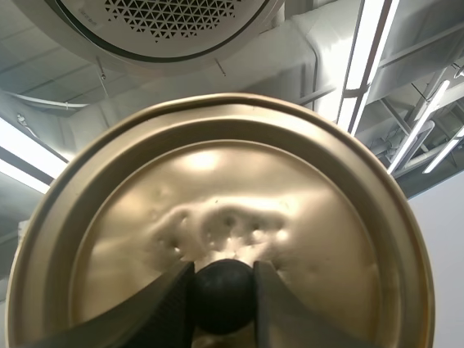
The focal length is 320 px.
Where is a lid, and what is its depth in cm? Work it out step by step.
Pixel: (208, 179)
Edges: (38, 211), (425, 252)
Size in pixels = √((425 - 38)² + (252 - 211)²) = 389 px
Physical size ≈ 16.2 cm
Distance = focal length · physical size / size in pixels = 320 · 16.2 / 389 = 13.3 cm
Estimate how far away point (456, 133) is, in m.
3.614
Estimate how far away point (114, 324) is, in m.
0.074
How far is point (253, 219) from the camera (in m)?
0.141
